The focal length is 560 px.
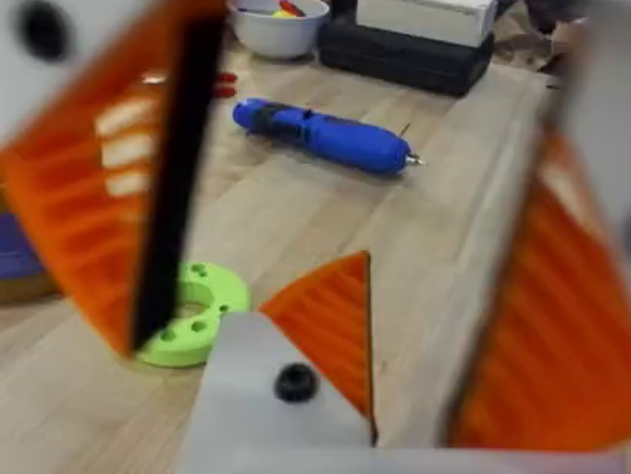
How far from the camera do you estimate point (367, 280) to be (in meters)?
0.169

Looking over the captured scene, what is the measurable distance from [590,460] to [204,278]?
31.9 cm

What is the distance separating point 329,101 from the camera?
2.450 feet

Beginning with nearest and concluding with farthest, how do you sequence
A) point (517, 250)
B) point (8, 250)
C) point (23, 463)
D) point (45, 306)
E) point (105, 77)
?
point (517, 250)
point (105, 77)
point (23, 463)
point (8, 250)
point (45, 306)

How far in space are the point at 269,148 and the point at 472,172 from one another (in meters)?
0.224

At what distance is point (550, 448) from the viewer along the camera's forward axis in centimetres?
12.1

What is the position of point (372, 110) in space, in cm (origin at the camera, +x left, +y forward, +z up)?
(-7.5, 73.0, 16.4)

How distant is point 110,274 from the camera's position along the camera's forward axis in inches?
5.39

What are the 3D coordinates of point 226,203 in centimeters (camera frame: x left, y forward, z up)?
(8.2, 53.0, 3.1)

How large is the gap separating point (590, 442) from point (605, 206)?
0.058 m

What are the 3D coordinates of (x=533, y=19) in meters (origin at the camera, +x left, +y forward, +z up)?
(-0.586, 1.479, 0.585)

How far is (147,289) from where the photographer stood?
5.53 inches

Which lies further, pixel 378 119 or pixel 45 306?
pixel 378 119

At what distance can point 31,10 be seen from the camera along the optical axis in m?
0.114

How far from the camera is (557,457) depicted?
4.78 inches

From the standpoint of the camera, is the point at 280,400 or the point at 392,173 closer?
the point at 280,400

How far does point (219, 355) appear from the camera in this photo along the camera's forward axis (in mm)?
138

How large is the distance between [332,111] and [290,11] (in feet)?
0.822

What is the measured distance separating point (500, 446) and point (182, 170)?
0.315 ft

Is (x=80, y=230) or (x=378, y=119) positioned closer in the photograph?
(x=80, y=230)

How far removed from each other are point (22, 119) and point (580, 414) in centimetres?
13.1

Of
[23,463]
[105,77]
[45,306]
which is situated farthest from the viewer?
[45,306]

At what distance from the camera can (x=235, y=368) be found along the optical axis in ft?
0.443
